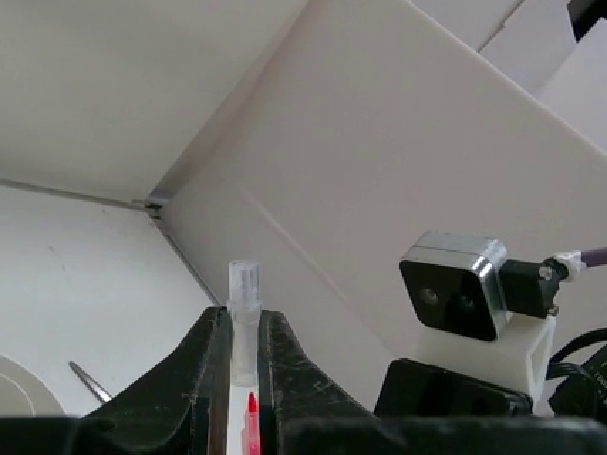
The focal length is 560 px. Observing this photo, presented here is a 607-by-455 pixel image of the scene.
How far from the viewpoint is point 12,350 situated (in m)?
0.52

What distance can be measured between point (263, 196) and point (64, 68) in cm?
38.9

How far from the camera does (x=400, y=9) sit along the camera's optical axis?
34.00 inches

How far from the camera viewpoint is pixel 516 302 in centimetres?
24.0

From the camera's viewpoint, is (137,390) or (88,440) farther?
(137,390)

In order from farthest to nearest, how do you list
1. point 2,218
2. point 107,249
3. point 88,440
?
1. point 107,249
2. point 2,218
3. point 88,440

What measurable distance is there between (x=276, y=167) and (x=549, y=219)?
1.417 feet

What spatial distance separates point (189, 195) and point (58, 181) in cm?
27.9

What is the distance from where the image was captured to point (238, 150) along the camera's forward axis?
99.5cm

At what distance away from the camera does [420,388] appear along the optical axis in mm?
232

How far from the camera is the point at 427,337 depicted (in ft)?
0.85

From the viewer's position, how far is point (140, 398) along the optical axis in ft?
0.27

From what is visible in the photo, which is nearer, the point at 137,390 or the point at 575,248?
the point at 137,390

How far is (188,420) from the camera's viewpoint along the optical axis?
7.5 centimetres

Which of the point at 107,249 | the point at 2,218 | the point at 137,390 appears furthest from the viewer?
the point at 107,249

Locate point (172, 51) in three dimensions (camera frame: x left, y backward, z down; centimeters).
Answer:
(18.3, -77.7, -24.4)

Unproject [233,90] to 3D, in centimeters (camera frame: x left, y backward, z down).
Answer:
(11.9, -95.0, -23.1)

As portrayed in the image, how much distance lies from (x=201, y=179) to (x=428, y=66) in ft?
1.46

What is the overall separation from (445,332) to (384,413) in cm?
4.8

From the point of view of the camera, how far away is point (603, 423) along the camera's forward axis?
0.821ft

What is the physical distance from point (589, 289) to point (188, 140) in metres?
0.64

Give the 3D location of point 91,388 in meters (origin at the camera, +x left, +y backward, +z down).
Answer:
(0.219, -0.554, 0.167)

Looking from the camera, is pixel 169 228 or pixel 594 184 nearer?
pixel 594 184
